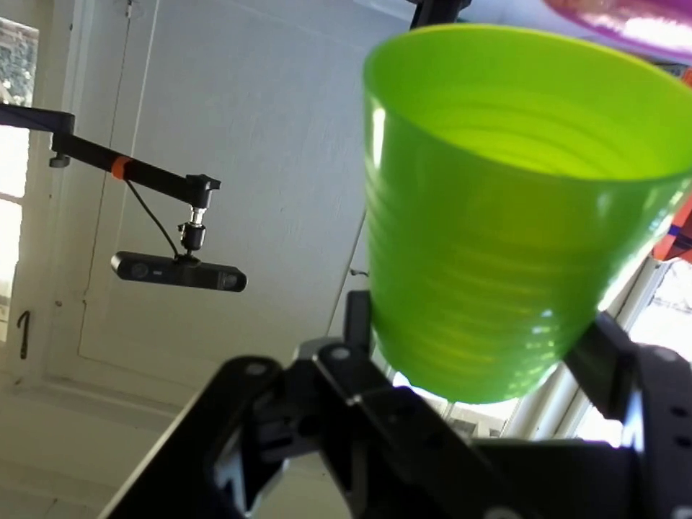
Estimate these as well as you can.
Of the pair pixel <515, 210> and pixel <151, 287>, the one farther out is pixel <151, 287>.
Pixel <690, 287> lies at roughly 1.46 metres from the camera.
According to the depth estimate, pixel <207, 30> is 1.25 metres from the camera.
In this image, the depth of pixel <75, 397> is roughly 1.57 metres.
